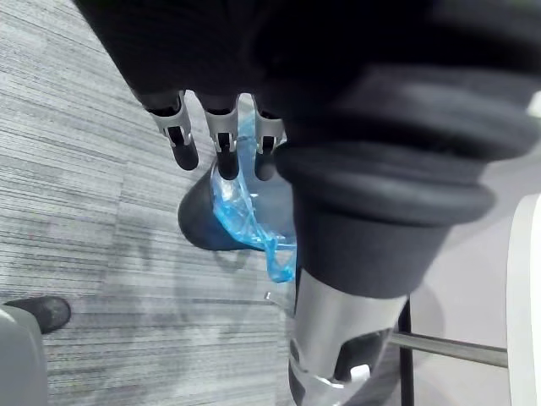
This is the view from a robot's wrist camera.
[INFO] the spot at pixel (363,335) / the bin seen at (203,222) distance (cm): 48
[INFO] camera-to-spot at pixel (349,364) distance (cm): 8
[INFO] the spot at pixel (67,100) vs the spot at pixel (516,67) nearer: spot at pixel (516,67)
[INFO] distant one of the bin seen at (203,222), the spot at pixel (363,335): bin seen at (203,222)
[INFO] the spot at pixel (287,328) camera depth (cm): 73
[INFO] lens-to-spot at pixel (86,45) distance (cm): 54
